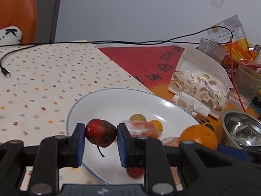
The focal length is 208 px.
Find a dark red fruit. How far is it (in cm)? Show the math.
Position in the image: (101, 132)
Edge pixels: (94, 144), (106, 120)
Apparent size = √((106 − 94)² + (144 − 120)²) = 27 px
True size ≈ 1.9 cm
Distance from the camera = focal length × true size ÷ apparent size = 208 × 1.9 ÷ 27 = 14.6 cm
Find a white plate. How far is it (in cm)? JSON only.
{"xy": [104, 99], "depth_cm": 32.7}
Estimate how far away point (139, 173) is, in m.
0.23
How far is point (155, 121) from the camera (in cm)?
30.7
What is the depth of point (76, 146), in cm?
10.8
